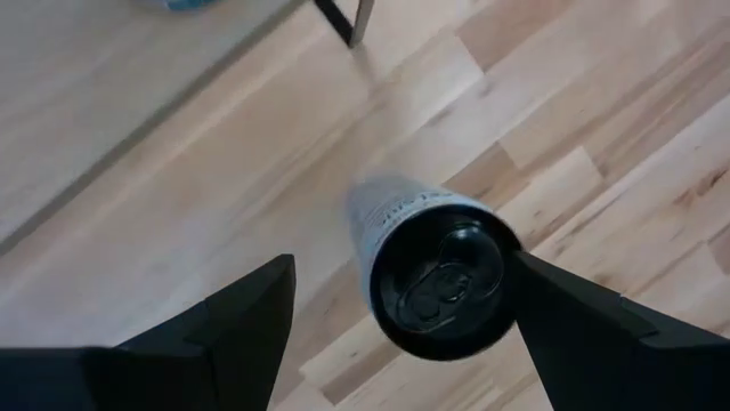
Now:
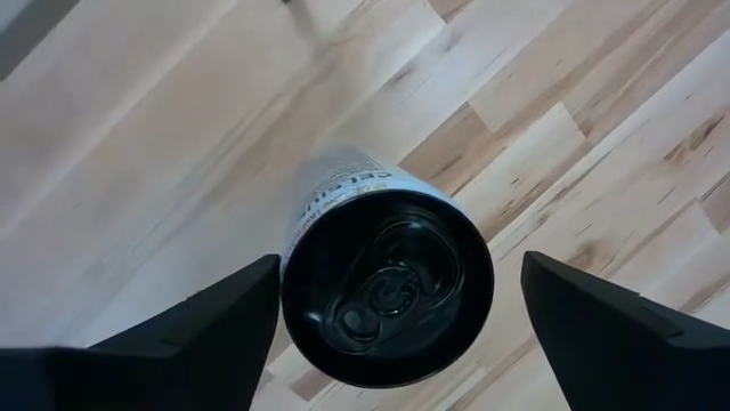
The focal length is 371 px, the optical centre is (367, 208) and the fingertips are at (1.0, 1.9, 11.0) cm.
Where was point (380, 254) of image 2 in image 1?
[444, 253]
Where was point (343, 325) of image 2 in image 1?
[412, 308]
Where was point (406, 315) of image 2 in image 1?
[461, 303]
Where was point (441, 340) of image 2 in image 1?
[487, 325]
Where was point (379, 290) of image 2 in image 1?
[441, 281]
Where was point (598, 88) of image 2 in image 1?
[615, 136]
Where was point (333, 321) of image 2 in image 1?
[405, 304]
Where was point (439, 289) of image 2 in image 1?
[487, 283]
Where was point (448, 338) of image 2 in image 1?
[492, 324]
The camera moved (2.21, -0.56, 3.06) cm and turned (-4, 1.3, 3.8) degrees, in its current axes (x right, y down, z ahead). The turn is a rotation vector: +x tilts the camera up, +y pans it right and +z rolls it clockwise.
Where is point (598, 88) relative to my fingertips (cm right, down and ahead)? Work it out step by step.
Match in image 1: (615, 136)
Lens distortion: small
With the camera's turn undone = (615, 136) rotated by (4, -1.3, -3.8) degrees = (601, 94)
Shift in y = 94 - 88 = 6 px, too small to triangulate
Depth: about 25.2 cm
Right of the camera: about 15.9 cm
Down from the camera: about -8.3 cm
From the fingertips = (right, down, depth) - fingertips = (15.9, -8.3, 25.2) - (1.0, 1.9, 11.0) = (14.9, -10.2, 14.2) cm
Would closing now pinch that exact spot? no
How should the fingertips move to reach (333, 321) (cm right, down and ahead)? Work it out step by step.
Match in image 1: (405, 304)
Lens distortion: small
With the camera's turn undone = (405, 304) rotated by (4, -1.3, -3.8) degrees = (401, 274)
Shift in x = 401 - 333 = 68 px
Pixels from centre = 401 - 367 = 34 px
Depth = (focal length * move right - pixels from centre * move ahead) / shift = (371 * 2.21 - 34 * 3.06) / 68 = (819.91 - 104.04) / 68 = 715.87 / 68 = 10.5 cm
Right of the camera = (x - centre x) * depth / focal length = (333 - 367) * 10.5 / 371 = -1.0 cm
Down from the camera = (y - centre y) * depth / focal length = (321 - 208) * 10.5 / 371 = 3.2 cm
From the fingertips = (right, down, depth) - fingertips = (-1.0, 3.2, 10.5) - (1.0, 1.9, 11.0) = (-2.0, 1.3, -0.5) cm
Would closing now pinch that exact spot? maybe
